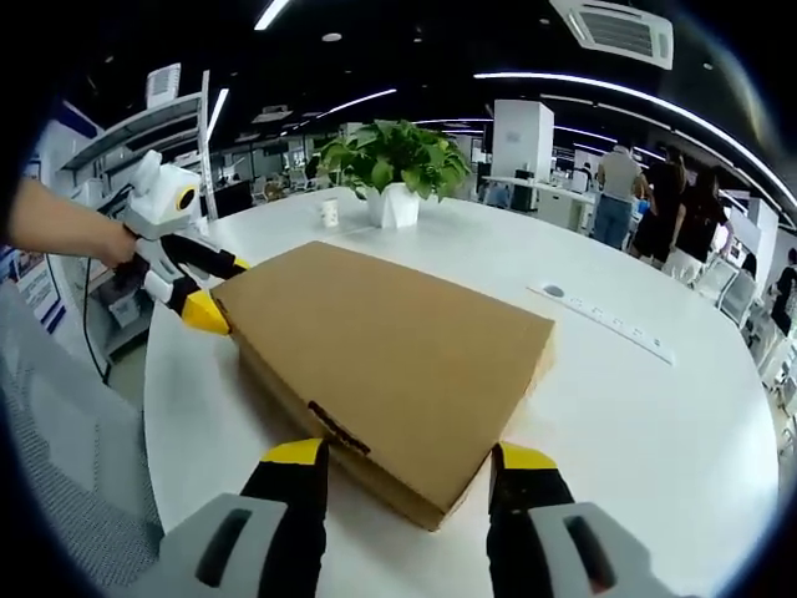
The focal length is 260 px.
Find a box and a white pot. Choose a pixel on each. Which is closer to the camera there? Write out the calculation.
Box: pixel (386, 355), depth ≈ 13.6 cm
White pot: pixel (395, 208), depth ≈ 63.8 cm
Depths: 13.6 < 63.8
Answer: box
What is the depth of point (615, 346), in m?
0.28
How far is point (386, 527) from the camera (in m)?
0.14
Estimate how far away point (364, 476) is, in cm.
11.0
